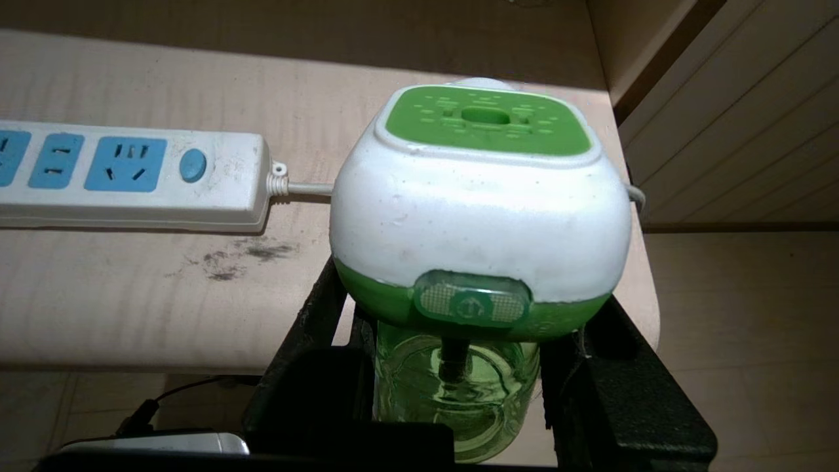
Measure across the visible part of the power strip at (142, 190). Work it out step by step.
Physical size ≈ 5.5 cm
Edge pixels: (142, 227), (144, 129)
Apparent size = √((144 − 142)² + (227 − 129)²) = 98 px
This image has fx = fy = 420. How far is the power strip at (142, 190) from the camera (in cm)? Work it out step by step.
Depth = focal length × physical size / apparent size = 420 × 5.5 / 98 = 23.6 cm
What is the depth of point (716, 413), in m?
0.946
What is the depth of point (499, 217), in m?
0.073
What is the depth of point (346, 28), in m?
0.331
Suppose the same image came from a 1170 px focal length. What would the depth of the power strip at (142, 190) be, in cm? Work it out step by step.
Depth = focal length × physical size / apparent size = 1170 × 5.5 / 98 = 65.7 cm
